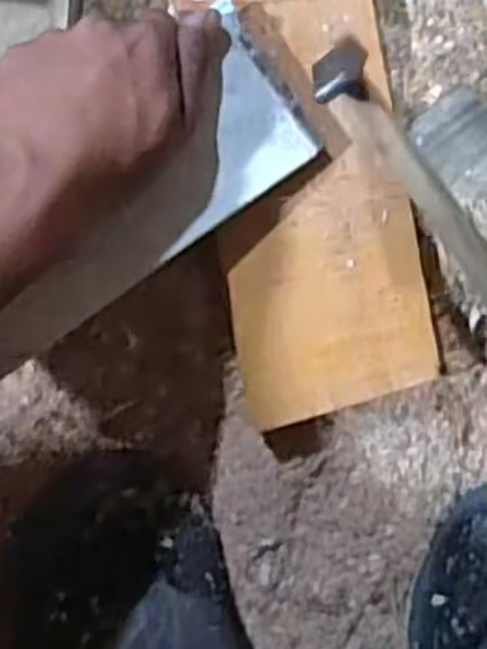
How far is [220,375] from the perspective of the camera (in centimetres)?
49.5

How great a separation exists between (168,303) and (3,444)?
11.7 centimetres

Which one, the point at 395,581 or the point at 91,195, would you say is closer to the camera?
the point at 91,195

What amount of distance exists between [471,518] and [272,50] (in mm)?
285

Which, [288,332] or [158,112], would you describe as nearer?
[158,112]

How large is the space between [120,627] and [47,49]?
296 millimetres

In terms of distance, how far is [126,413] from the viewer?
50.4 centimetres

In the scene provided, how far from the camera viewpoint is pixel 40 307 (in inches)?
15.69

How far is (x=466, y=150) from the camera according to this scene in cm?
45.2

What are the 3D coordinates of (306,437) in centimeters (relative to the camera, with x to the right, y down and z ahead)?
(3.5, 6.0, 48.9)

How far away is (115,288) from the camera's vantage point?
0.406 meters

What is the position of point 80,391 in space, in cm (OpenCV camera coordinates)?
(-8.8, 3.4, 49.8)

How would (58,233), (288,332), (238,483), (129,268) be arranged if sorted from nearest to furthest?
(58,233), (129,268), (288,332), (238,483)

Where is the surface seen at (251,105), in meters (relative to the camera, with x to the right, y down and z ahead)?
(0.004, -0.107, 0.418)

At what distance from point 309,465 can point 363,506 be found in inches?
1.59

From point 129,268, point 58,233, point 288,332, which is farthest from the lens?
point 288,332

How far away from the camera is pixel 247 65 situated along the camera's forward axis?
41.6cm

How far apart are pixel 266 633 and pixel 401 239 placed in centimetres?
23.4

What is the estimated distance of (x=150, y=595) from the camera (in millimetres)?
488

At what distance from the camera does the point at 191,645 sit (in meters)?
0.481

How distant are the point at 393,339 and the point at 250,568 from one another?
0.510 feet

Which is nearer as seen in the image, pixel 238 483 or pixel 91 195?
pixel 91 195

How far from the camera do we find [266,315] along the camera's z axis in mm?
450
